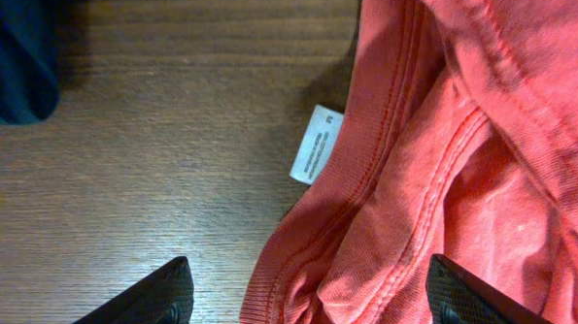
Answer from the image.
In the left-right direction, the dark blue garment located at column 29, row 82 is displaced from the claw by 9.9 cm to the left.
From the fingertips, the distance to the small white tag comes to 5.3 cm.
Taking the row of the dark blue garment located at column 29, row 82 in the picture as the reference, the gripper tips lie below it.
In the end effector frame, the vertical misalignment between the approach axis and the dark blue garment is 4.8 cm up.
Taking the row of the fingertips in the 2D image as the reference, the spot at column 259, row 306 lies below it.
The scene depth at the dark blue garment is 11.1 cm.
